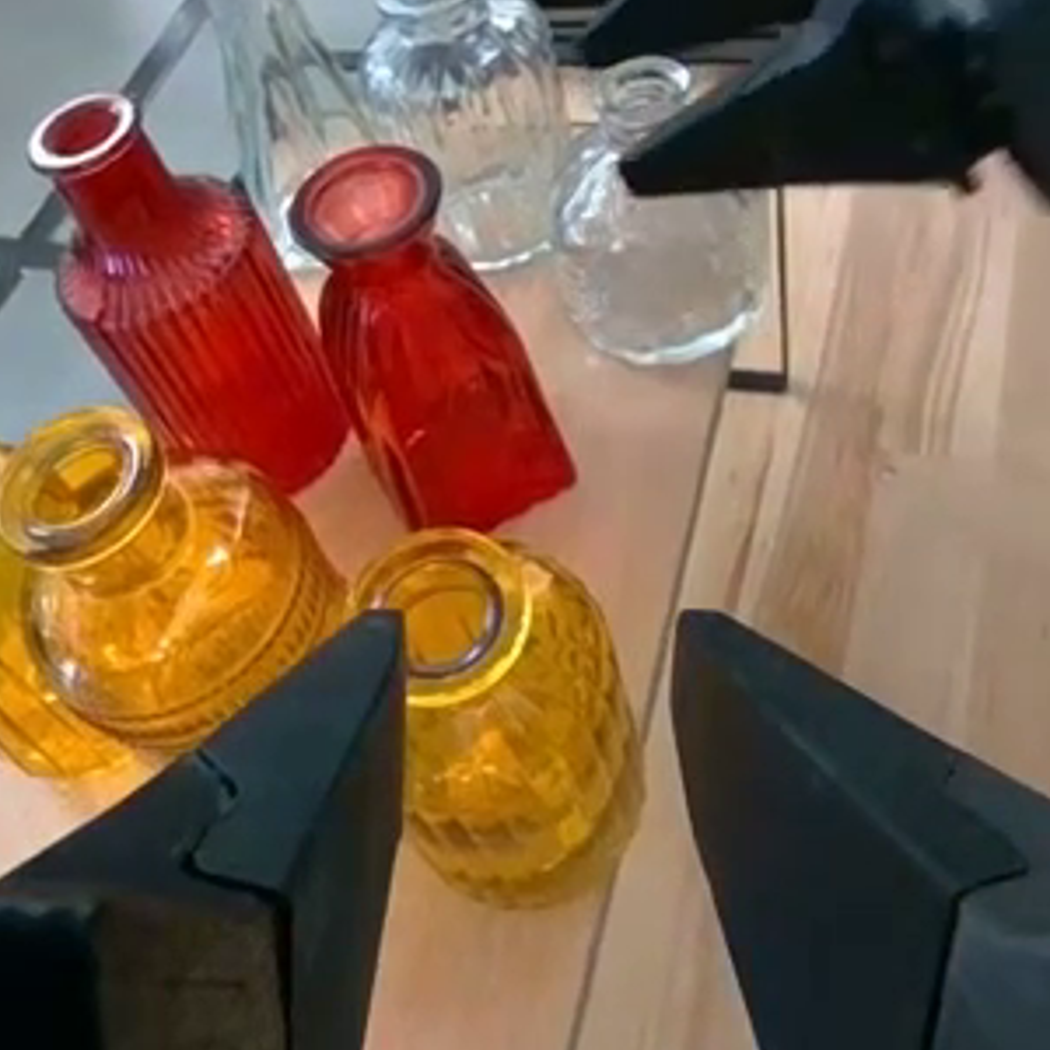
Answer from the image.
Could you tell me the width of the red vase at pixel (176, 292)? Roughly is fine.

Around 2in, I'd say.

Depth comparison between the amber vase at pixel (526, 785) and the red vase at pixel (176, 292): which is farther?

The red vase, by depth.

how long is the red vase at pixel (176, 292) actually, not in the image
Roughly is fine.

It measures roughly 5in.

